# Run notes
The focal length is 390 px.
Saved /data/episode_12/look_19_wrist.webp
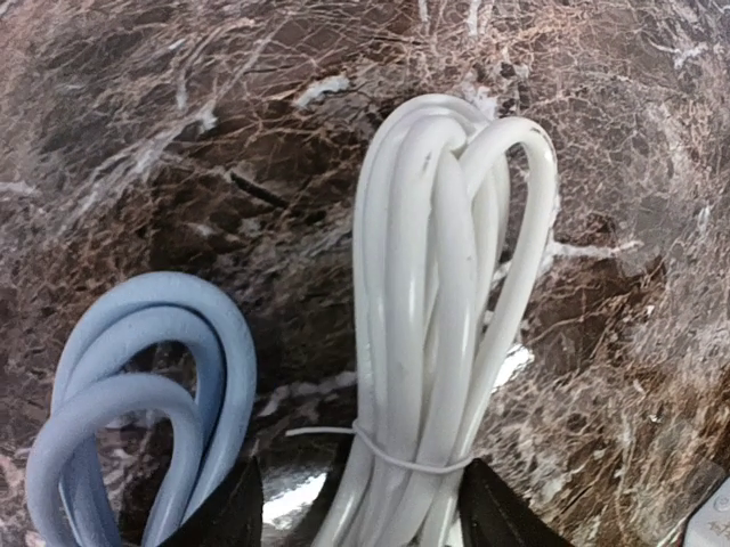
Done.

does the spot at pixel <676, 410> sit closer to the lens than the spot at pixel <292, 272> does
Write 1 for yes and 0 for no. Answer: 0
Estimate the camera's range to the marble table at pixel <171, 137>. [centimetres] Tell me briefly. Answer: Estimated at 9.0 cm.
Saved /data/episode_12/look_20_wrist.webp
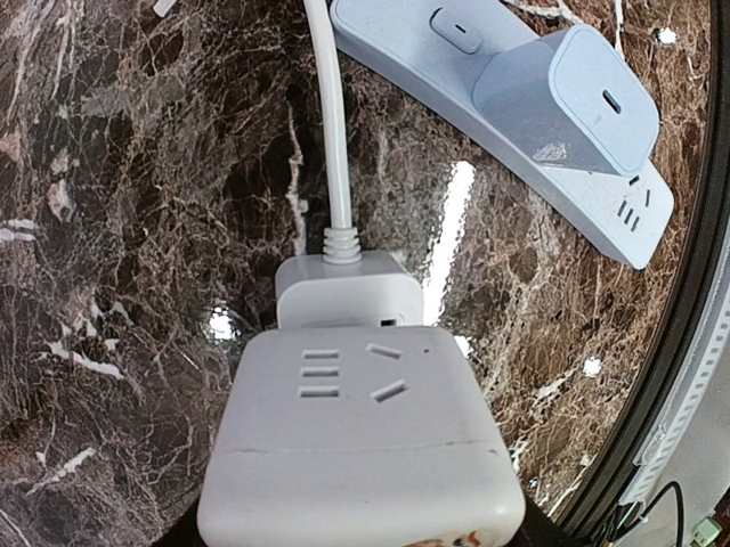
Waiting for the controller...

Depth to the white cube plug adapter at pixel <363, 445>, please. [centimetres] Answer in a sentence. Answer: It's 6.2 cm away.
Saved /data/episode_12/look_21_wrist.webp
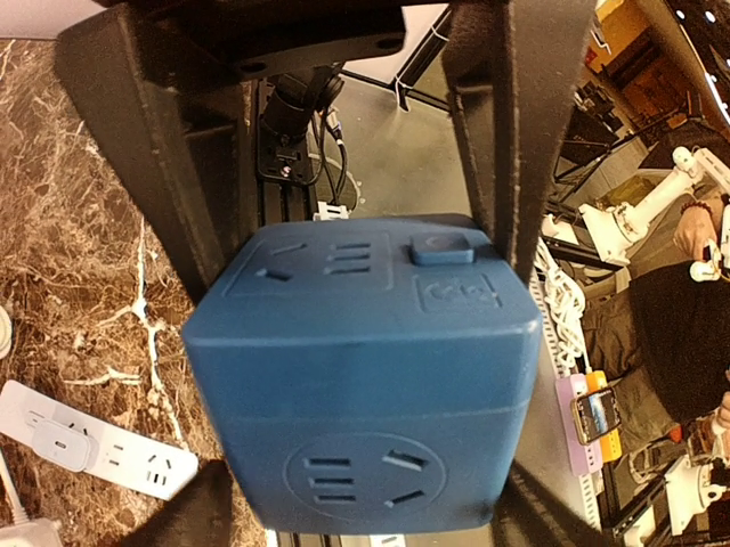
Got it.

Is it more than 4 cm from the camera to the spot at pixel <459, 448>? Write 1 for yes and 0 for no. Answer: 1
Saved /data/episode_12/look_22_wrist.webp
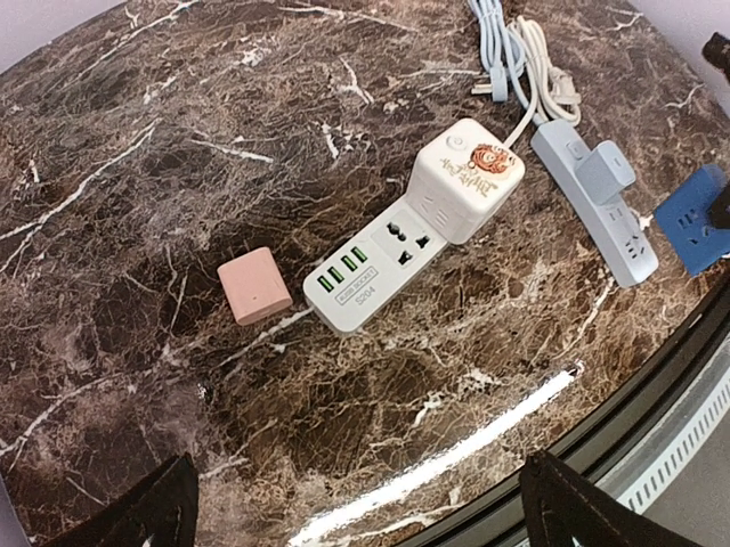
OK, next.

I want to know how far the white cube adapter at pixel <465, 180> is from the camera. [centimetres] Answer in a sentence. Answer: I'd say 22.4 cm.
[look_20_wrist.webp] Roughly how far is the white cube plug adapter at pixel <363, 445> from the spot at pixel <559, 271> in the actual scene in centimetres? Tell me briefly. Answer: Best guess: 15.0 cm.
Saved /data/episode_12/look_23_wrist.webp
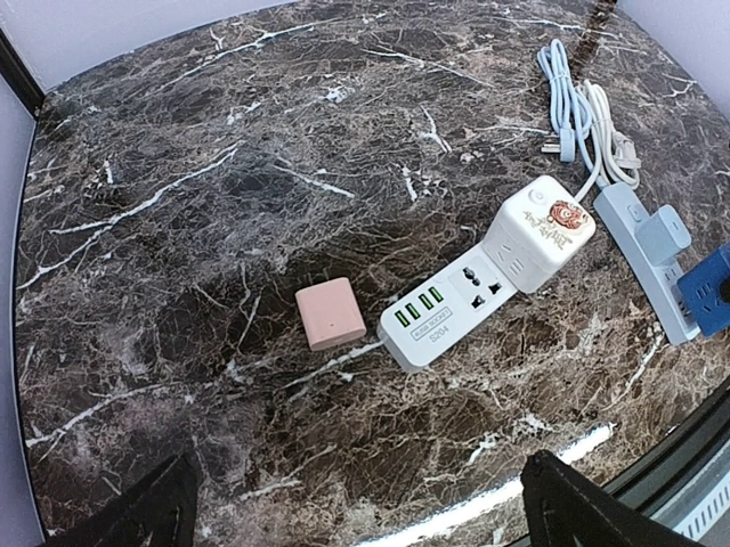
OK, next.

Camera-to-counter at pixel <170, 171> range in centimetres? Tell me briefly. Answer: 35.8 cm from the camera.
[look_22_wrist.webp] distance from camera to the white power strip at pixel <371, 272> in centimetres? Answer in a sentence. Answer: I'd say 26.8 cm.
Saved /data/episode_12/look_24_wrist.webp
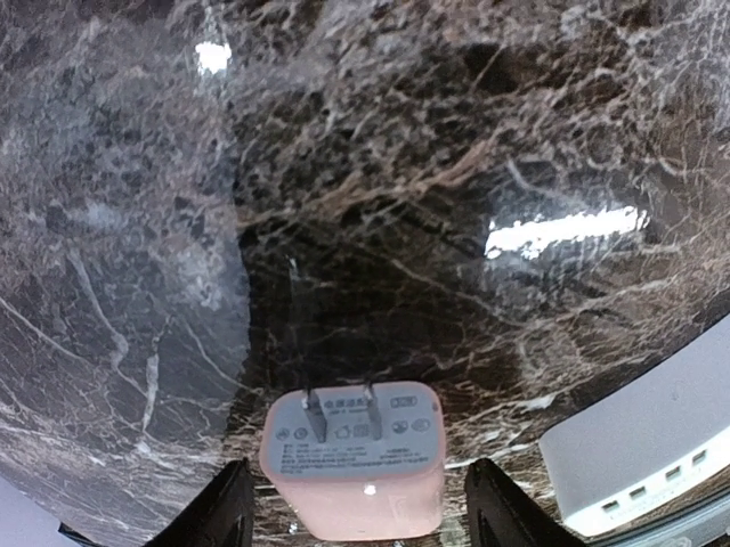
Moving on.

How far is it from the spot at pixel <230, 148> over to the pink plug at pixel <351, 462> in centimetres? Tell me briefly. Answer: Just about 6.6 cm.
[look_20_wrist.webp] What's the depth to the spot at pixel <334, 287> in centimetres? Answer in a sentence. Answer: That's 12.1 cm.
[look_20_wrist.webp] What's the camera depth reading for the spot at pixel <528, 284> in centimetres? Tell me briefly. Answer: Roughly 17.0 cm from the viewpoint.
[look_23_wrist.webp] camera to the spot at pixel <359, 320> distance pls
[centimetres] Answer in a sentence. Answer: I'd say 27.8 cm.
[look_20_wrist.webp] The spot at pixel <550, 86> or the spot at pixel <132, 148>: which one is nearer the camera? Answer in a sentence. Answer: The spot at pixel <550, 86> is closer.
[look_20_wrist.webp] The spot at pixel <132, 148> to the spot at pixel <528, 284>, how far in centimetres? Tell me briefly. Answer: ~17.7 cm
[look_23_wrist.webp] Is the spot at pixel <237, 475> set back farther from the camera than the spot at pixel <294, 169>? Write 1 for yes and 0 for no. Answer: 0
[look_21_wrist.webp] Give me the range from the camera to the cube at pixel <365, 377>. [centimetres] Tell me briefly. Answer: About 5.7 cm from the camera.
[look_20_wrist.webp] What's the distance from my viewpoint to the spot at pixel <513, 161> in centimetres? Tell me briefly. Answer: Somewhere near 13.6 cm.
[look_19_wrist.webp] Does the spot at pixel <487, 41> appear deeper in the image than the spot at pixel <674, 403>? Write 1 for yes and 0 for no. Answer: 0
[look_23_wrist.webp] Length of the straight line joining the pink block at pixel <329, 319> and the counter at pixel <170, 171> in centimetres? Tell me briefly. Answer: About 23.2 cm apart.
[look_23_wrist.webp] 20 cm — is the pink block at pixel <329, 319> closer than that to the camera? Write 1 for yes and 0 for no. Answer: 0
